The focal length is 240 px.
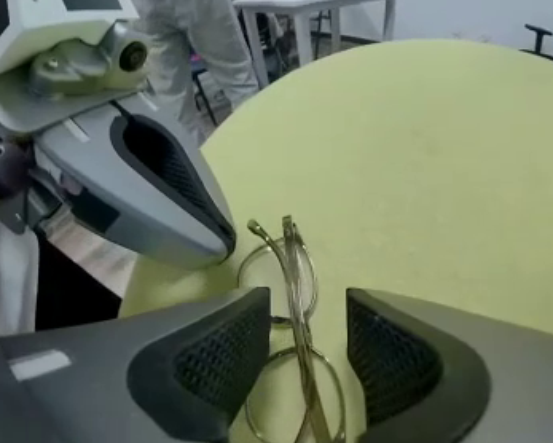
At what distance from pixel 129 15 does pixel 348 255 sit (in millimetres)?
201

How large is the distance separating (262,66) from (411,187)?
1528 mm

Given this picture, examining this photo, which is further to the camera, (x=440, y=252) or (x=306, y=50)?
(x=306, y=50)

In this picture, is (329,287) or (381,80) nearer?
(329,287)

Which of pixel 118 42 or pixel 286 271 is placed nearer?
pixel 118 42

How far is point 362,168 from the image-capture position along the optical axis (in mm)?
205

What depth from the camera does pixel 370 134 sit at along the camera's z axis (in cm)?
22.9

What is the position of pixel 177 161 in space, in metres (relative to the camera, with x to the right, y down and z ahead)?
(-0.059, -0.033, 0.136)

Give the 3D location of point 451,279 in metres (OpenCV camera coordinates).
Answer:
(0.114, 0.044, 0.138)

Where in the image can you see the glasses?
(297,394)

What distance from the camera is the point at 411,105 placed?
0.806 ft

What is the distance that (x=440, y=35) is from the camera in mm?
1468

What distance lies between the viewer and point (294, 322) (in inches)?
5.79

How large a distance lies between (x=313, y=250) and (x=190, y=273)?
92mm

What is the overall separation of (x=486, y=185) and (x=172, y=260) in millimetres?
245

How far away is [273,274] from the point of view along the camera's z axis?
0.17 metres

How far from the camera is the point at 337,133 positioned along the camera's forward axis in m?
0.24

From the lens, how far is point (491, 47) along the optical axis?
0.33 m
